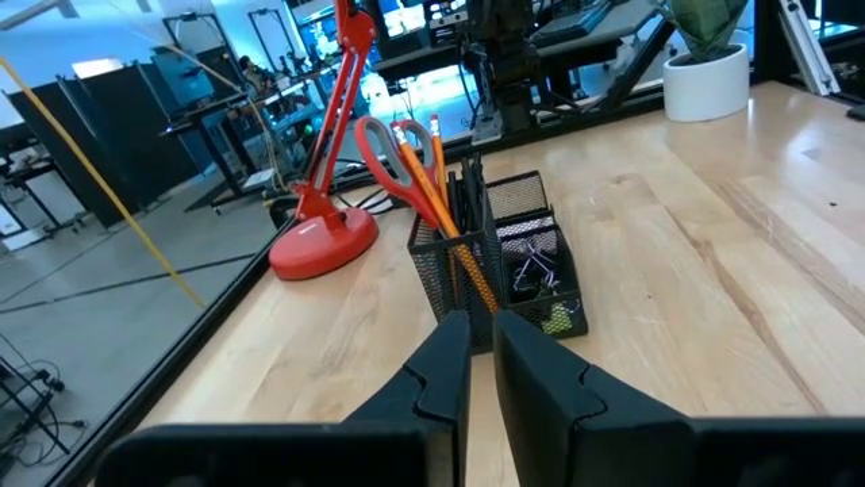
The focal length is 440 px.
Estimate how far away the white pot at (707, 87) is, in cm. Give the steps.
Actual span ~ 7.0 cm
Opposite edges: (703, 64), (713, 118)
Span in the image = sqrt((713 - 703)**2 + (118 - 64)**2) = 55 px
Distance from the camera = focal length * actual span / span in the image = 440 * 7.0 / 55 = 56.0 cm
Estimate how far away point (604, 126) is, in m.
0.664
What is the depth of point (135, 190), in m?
4.666
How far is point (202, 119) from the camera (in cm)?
384.3
